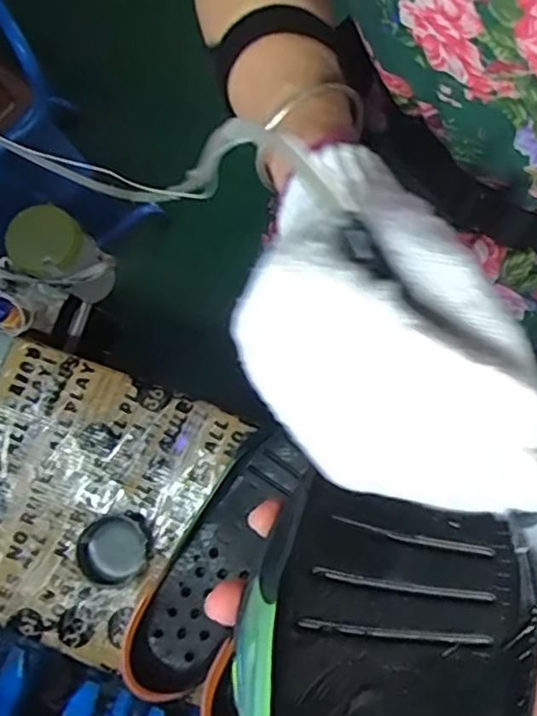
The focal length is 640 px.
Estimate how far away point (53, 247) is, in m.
0.698
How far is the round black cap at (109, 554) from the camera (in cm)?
57.1
